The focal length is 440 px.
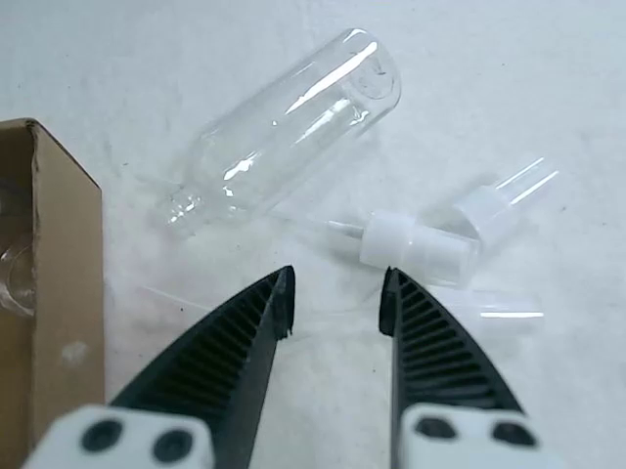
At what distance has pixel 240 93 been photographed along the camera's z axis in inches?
8.96

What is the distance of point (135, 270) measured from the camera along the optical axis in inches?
7.66

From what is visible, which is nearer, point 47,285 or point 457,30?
point 47,285

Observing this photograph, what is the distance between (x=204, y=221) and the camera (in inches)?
7.93

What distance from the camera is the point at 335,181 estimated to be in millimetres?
207

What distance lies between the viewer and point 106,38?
0.808 ft

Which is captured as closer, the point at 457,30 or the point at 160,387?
the point at 160,387

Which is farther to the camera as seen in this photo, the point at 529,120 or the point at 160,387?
the point at 529,120

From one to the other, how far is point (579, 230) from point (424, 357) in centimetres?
13.3

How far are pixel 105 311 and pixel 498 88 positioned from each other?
211 mm

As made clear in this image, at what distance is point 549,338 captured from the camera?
0.18m

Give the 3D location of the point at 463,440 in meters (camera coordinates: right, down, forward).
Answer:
(0.026, 0.035, 0.074)

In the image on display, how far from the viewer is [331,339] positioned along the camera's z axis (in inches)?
7.14

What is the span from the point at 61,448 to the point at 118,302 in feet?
0.42

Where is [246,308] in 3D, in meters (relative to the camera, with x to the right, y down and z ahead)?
(-0.016, 0.021, 0.120)

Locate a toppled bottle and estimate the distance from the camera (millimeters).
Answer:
[284, 127], 217 millimeters

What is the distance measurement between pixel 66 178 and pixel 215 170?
63 mm

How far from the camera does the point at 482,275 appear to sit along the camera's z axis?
0.19 metres
